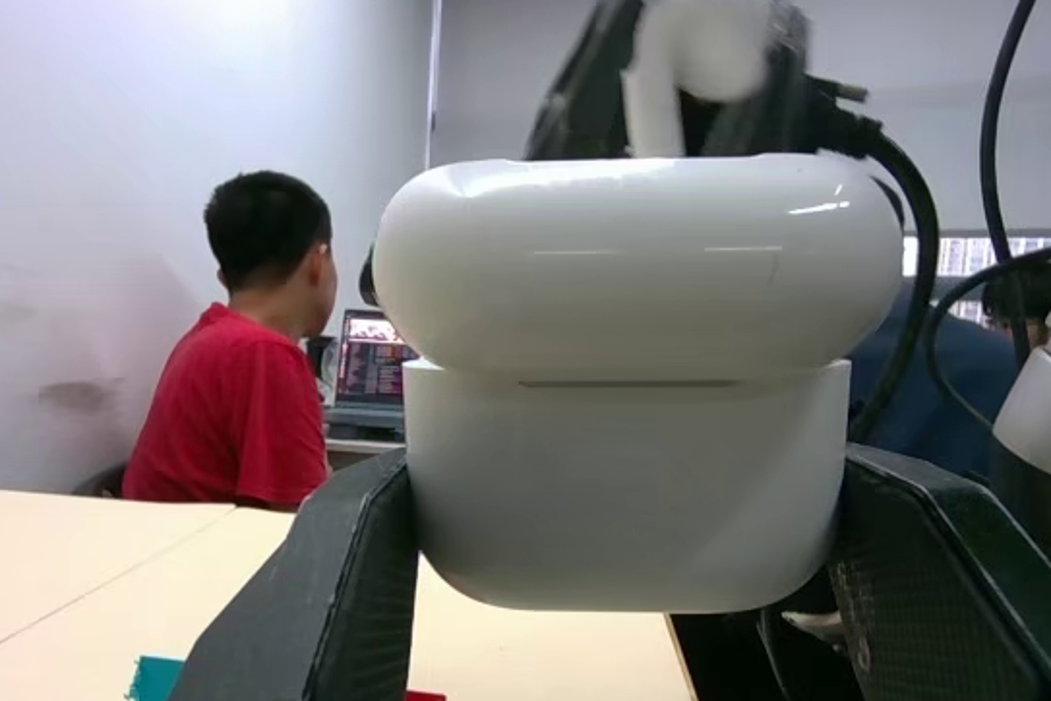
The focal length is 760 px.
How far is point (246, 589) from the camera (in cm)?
6.7
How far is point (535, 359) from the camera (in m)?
0.08
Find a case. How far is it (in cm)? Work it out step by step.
Position in the image: (633, 411)
Edges: (635, 162), (645, 611)
Size in pixels = √((645 - 635)² + (611 - 162)²) = 449 px
Actual size ≈ 5.0 cm
Depth = focal length · actual size / size in pixels = 760 · 5.0 / 449 = 8.5 cm
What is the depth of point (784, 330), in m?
0.07
